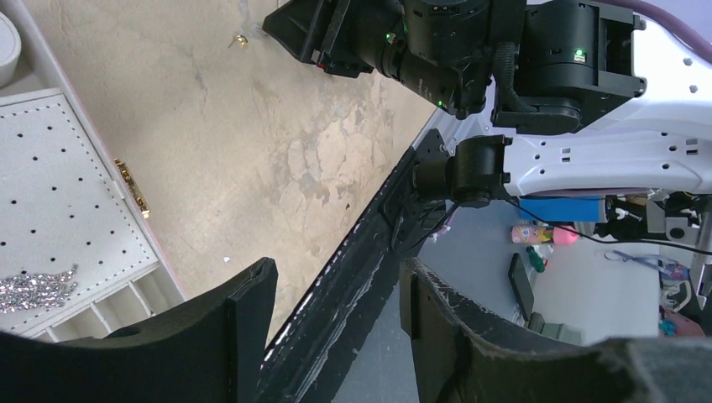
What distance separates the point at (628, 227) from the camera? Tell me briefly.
The point at (628, 227) is at a depth of 47.1 inches.
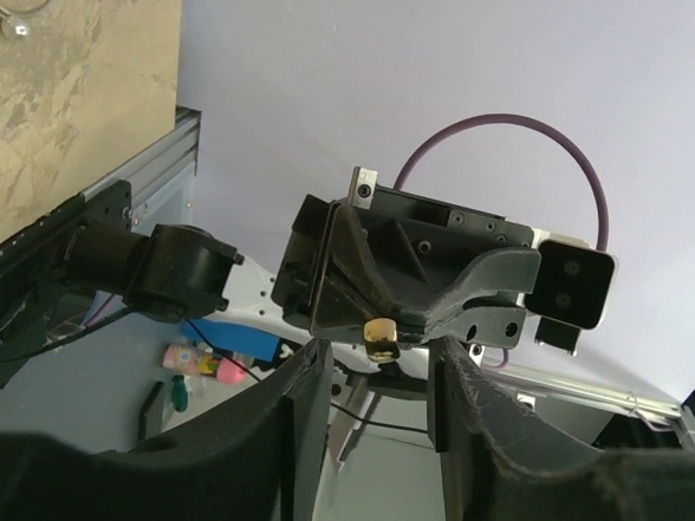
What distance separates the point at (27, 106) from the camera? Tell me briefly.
The point at (27, 106) is at a depth of 16.5 inches.
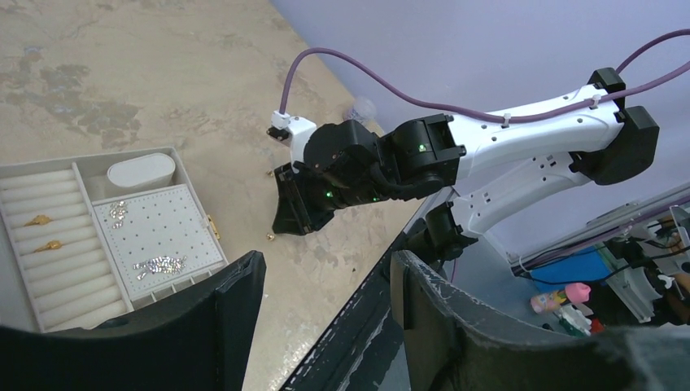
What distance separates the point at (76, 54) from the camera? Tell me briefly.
The point at (76, 54) is at a depth of 19.8 inches.
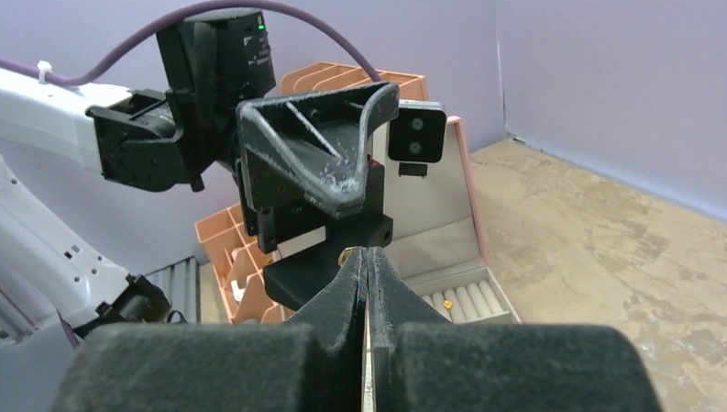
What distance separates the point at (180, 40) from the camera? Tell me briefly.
The point at (180, 40) is at a depth of 10.3 inches.
